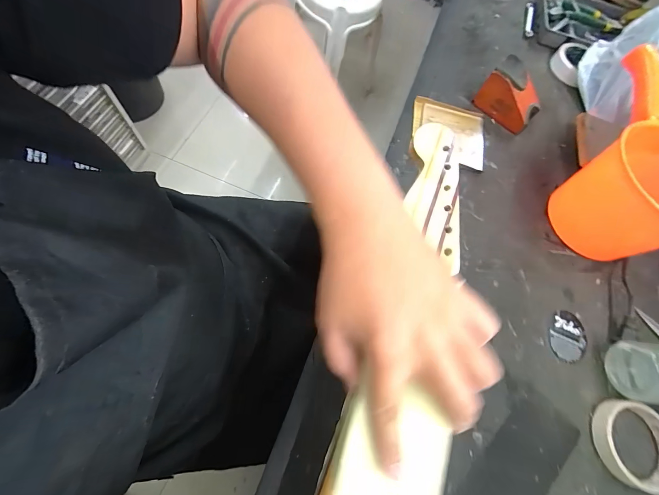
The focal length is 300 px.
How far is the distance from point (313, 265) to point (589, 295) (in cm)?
40.8

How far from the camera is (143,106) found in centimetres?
133.4

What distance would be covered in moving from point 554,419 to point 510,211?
0.274 metres

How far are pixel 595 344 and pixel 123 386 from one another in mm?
527

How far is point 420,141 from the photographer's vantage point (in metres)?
0.332

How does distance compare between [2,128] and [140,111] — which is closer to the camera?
[2,128]

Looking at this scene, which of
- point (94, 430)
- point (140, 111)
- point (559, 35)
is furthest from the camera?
point (140, 111)

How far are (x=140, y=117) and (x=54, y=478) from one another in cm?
154.9

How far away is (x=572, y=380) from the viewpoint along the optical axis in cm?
36.1

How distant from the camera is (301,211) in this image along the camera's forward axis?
60.5cm

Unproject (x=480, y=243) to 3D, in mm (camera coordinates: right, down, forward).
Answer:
(214, -6, 420)

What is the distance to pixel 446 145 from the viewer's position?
33.4 centimetres

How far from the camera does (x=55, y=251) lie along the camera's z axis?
180 mm

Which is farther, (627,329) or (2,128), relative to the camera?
(627,329)

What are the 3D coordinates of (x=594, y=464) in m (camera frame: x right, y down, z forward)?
(0.293, 0.240, 0.328)

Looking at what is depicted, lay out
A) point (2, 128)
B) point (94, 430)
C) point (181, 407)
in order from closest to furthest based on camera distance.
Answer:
point (2, 128) → point (94, 430) → point (181, 407)

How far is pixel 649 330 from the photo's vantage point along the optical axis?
1.294ft

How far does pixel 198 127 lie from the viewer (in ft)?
4.525

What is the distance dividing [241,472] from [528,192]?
1.060 metres

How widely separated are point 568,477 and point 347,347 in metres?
0.318

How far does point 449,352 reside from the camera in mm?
194

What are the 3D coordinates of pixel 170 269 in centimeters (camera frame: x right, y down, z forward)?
(-14.0, 1.9, 26.1)

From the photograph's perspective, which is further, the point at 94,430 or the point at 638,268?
the point at 638,268
